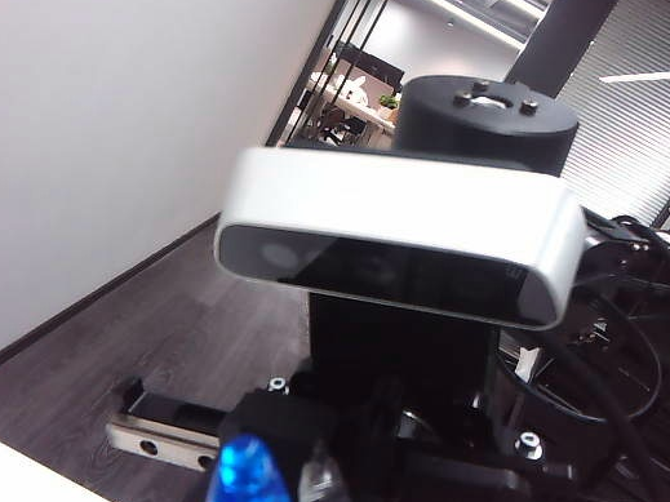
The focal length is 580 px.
Which of the pen at (251, 493) or pixel (41, 309) is the shorter distance from the camera?
The pen at (251, 493)
At what distance from the camera does pixel (569, 13) appear?
9.3 ft
Can you see whether pixel (258, 434) or pixel (85, 56) is farther from the camera?
Pixel (85, 56)
Not the pixel distance, the real one: how far is pixel (41, 309) from the pen at (251, 493)?
5.8 ft
